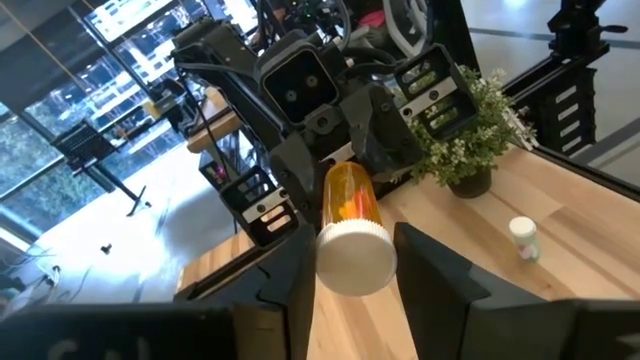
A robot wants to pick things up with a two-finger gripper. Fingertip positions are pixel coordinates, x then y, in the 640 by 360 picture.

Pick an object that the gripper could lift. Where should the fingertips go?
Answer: [[504, 242], [548, 237]]

